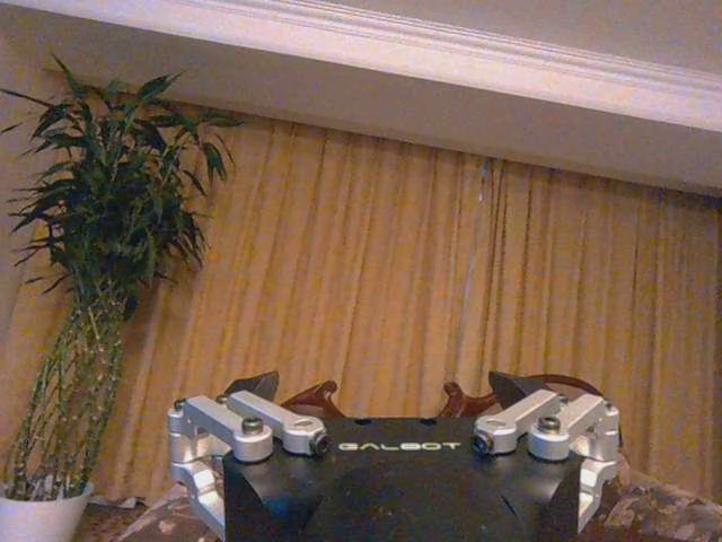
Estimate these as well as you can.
> Estimate the camera's range to the spot at (135, 168).
a: 1.83 m b: 2.93 m c: 1.15 m d: 4.67 m
a
> Under 1.4 m from the camera, the spot at (432, 183)?
a: No b: Yes
a
> Tell me the distance from the camera to the spot at (46, 215).
a: 1.09 m b: 0.38 m c: 0.65 m d: 1.84 m
d
> Camera distance of the spot at (464, 221)?
a: 1.56 m b: 4.65 m c: 2.70 m d: 0.91 m
c
> what is distance between the spot at (135, 168) and the spot at (373, 270)
a: 1.34 m b: 0.93 m
a
> Estimate depth: the spot at (565, 119).
a: 0.60 m b: 1.12 m c: 0.32 m d: 2.09 m
d
> Tell me the distance from the viewpoint to the spot at (90, 90).
a: 2.52 m b: 5.20 m
a
